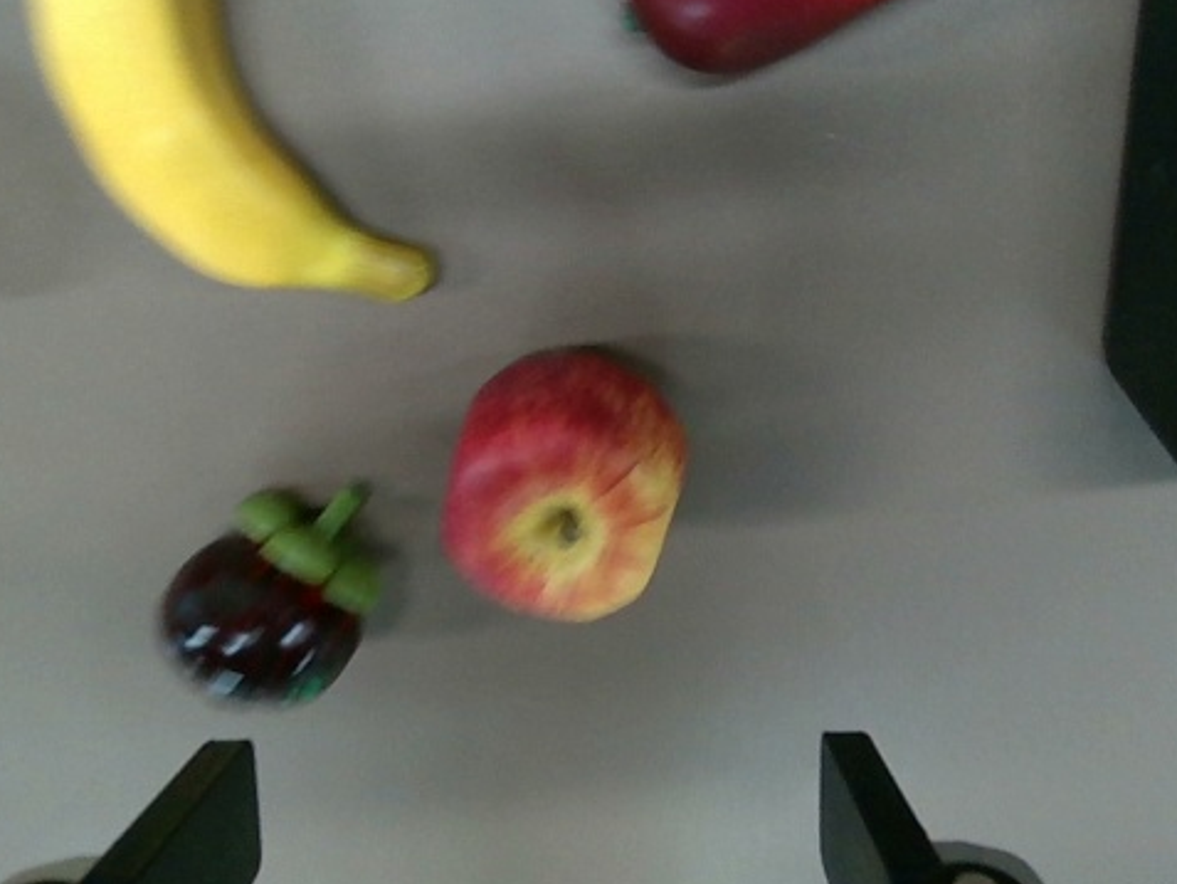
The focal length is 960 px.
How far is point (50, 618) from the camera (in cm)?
35.0
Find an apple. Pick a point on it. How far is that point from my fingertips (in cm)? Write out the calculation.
Where the fingertips would meet: pixel (544, 757), depth ≈ 16.4 cm
Apple: pixel (566, 472), depth ≈ 24.7 cm
Ahead = object depth - fingertip depth = 24.7 - 16.4 = 8.3 cm
Right of the fingertips ≈ 0.0 cm
Down from the fingertips ≈ -4.2 cm
Distance = sqrt(ahead^2 + right^2 + down^2) = sqrt(8.3^2 + 0.0^2 + (-4.2)^2) = 9.3 cm
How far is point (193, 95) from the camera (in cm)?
23.7
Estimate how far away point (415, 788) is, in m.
0.388
